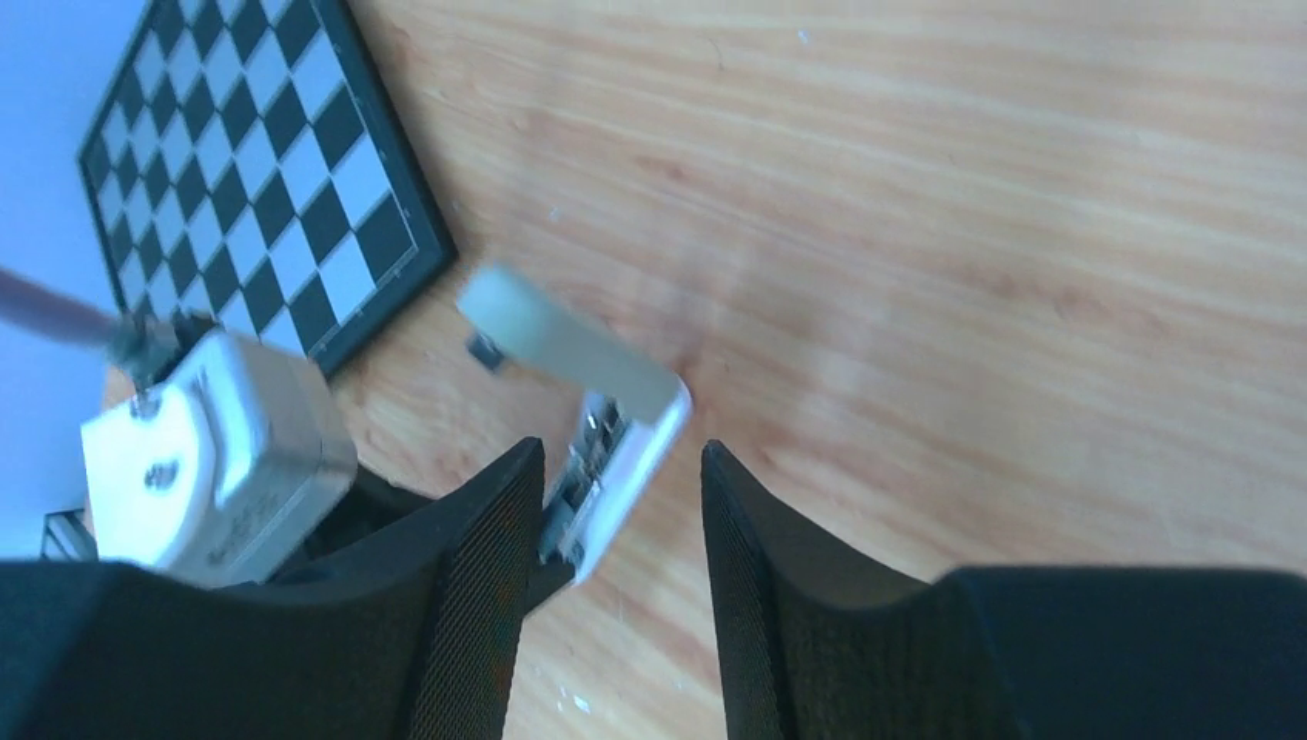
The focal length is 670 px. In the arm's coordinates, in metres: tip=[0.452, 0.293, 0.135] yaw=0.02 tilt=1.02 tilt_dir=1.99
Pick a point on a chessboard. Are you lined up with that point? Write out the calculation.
Chessboard: at (270, 222)
Spot straight below the gripper: (792, 429)
Offset right in the picture: about -0.302 m
Offset up in the picture: about 0.112 m
Picture right, in the arm's axes = (cos(yaw), sin(yaw)) = (cos(0.02), sin(0.02)) = (1.000, 0.020)
Picture up, in the arm's axes = (-sin(yaw), cos(yaw)) = (-0.020, 1.000)
Move = offset right * picture right + offset up * picture up = -0.302 * (1.000, 0.020) + 0.112 * (-0.020, 1.000) = (-0.304, 0.106) m
New position = tip + move = (0.452, 0.293) + (-0.304, 0.106) = (0.148, 0.399) m
Distance to move = sqrt((-0.304)^2 + 0.106^2) = 0.322 m
Lined up (within 0.02 m)? 0.322 >= 0.02, so no
